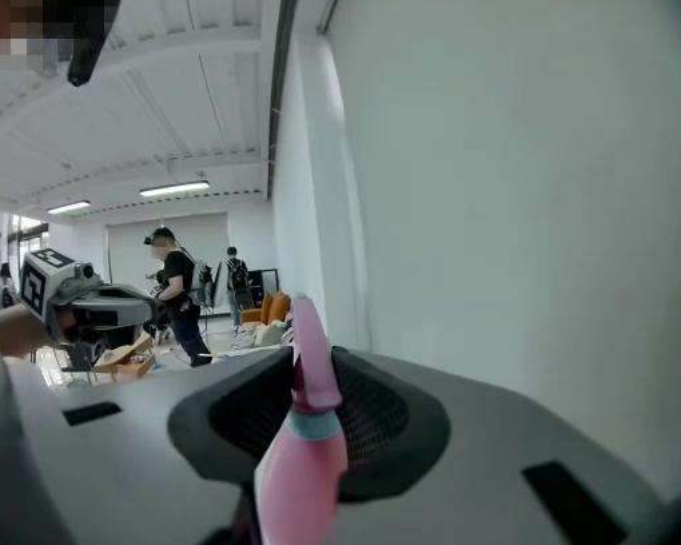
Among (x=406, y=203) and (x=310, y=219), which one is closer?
(x=406, y=203)

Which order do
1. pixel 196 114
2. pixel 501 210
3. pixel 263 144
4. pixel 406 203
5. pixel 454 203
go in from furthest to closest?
pixel 263 144 > pixel 196 114 > pixel 406 203 > pixel 454 203 > pixel 501 210

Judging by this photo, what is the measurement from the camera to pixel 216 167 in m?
2.202

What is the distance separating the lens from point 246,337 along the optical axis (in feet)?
6.160

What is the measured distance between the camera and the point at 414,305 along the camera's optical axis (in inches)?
22.33

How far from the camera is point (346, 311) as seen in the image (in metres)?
0.822

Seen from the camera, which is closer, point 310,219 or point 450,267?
point 450,267

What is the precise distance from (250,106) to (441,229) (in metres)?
2.137

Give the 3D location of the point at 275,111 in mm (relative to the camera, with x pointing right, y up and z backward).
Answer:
(-577, 1501, -1477)

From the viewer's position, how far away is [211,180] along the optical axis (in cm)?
282.3

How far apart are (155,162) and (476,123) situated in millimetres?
3161

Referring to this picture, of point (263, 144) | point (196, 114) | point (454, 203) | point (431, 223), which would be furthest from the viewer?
point (263, 144)

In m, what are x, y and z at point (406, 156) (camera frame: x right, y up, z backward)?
(0.184, 0.304, -0.483)

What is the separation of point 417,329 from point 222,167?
2.984m

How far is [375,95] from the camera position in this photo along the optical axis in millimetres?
518

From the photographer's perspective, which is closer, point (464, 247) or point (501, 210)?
point (501, 210)

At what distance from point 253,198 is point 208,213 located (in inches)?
37.84

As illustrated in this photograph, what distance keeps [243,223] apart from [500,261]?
161.20 inches

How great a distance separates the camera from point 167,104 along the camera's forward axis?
1.086 meters

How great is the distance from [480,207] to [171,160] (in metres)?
3.299

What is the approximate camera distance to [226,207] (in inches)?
137.70

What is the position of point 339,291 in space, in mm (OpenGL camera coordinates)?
(-2, -77, -807)

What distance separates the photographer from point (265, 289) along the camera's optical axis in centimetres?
391.5
